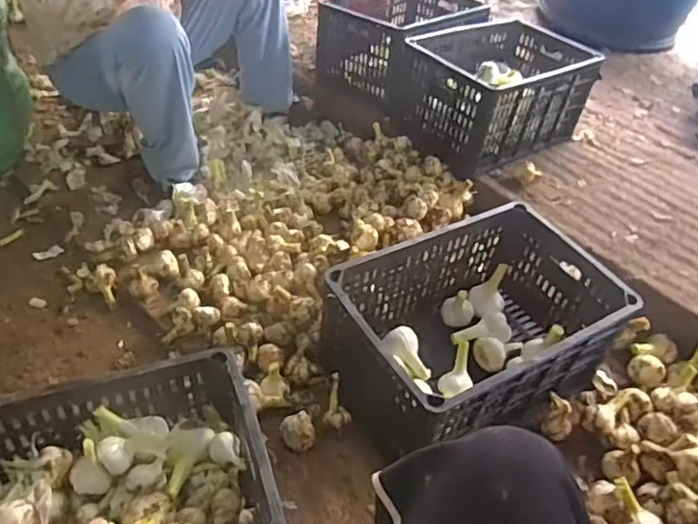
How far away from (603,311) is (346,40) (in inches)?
40.96

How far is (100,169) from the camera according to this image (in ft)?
4.996

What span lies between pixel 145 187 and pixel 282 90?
48.2 centimetres

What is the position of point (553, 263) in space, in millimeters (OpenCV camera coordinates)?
(383, 3, 1066)

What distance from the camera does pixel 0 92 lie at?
1.409 metres

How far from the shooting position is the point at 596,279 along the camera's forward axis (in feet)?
3.278

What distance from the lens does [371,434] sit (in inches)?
37.67

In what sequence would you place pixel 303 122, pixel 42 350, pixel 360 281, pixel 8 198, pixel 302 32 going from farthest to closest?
1. pixel 302 32
2. pixel 303 122
3. pixel 8 198
4. pixel 42 350
5. pixel 360 281

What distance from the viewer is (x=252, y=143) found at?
5.147ft

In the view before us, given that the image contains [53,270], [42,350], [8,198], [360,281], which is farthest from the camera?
[8,198]

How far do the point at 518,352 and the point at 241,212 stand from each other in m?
0.703

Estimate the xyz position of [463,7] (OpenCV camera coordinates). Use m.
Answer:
(0.363, -0.804, 1.800)

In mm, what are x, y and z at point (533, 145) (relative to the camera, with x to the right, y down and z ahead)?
(484, -305, 1492)

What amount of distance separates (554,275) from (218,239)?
0.715 metres

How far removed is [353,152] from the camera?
1.589 m

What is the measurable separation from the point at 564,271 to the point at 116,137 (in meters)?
1.242

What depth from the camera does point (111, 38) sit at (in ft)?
3.908

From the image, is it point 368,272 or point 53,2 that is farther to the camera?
point 53,2

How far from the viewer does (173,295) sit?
1.187 meters

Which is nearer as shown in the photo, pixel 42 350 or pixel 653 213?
pixel 42 350

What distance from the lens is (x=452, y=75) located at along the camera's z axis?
1344mm

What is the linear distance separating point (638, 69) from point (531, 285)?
1.302m

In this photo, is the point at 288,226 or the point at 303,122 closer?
the point at 288,226
